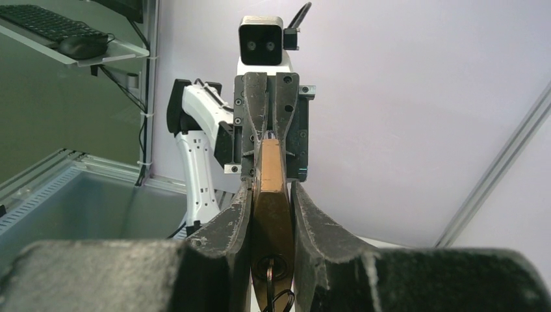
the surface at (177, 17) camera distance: 67.6 cm
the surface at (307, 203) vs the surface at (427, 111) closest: The surface at (307, 203)
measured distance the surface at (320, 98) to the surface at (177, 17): 41.2 cm
